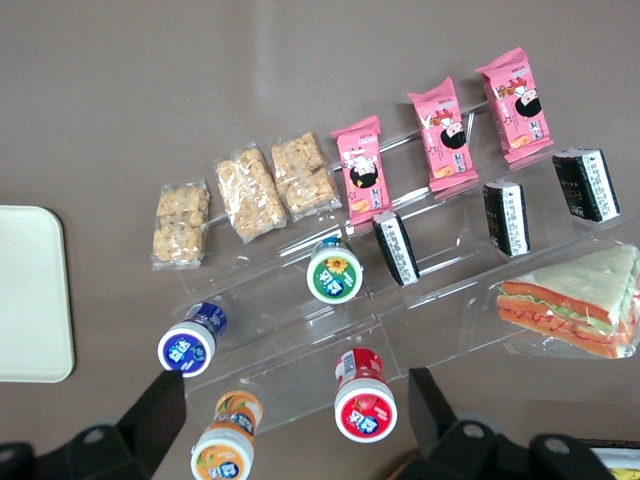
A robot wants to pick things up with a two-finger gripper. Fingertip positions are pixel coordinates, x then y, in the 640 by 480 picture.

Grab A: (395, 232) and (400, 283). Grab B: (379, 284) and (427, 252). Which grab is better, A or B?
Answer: B

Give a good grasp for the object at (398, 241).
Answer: [[372, 253], [415, 238]]

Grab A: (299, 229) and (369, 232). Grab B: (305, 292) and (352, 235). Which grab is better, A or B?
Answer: B

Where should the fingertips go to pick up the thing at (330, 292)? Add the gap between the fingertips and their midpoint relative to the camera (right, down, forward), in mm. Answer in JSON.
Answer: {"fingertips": [[298, 271], [370, 266]], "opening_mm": 76, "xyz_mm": [11, 30, 406]}

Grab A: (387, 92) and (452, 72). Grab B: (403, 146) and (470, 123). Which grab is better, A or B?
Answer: B

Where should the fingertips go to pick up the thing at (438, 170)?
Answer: [[414, 167], [468, 141]]

